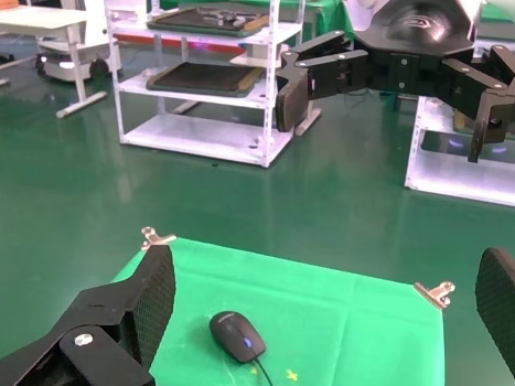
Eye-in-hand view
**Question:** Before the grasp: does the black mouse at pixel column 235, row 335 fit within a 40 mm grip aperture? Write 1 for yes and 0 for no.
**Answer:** 0

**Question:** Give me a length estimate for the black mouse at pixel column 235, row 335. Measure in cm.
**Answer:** I'd guess 9.9 cm.

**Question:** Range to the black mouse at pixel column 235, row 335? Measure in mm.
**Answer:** Maybe 754 mm.

